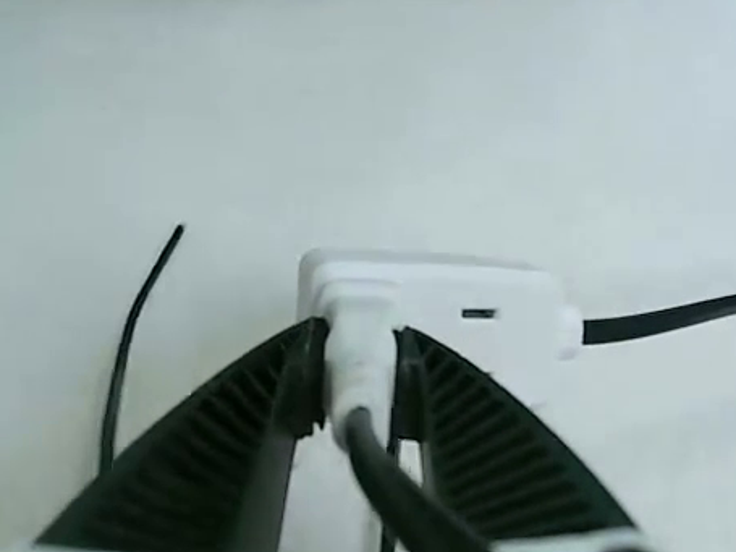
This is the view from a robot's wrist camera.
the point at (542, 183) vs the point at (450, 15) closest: The point at (542, 183)
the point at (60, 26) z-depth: 34.5 cm
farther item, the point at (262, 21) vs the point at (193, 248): The point at (262, 21)
